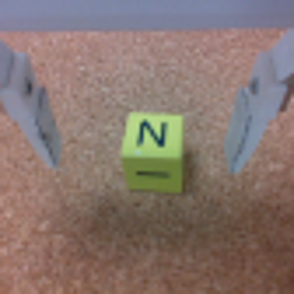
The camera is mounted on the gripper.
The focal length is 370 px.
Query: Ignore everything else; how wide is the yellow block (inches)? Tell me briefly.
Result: Around 1.3 inches across.
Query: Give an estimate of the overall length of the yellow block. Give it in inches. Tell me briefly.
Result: 1.9 inches end to end.
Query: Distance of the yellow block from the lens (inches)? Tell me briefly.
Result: Looks like 8.2 inches.
